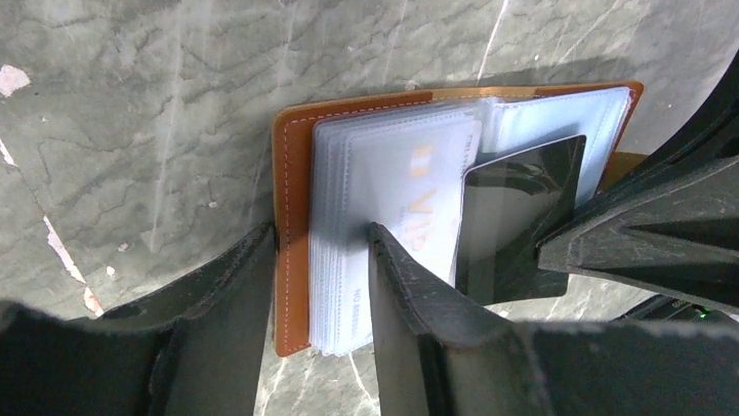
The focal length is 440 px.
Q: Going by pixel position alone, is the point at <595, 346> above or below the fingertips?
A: below
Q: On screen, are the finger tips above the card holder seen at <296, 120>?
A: no
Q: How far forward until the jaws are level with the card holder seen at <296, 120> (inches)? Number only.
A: 0.7
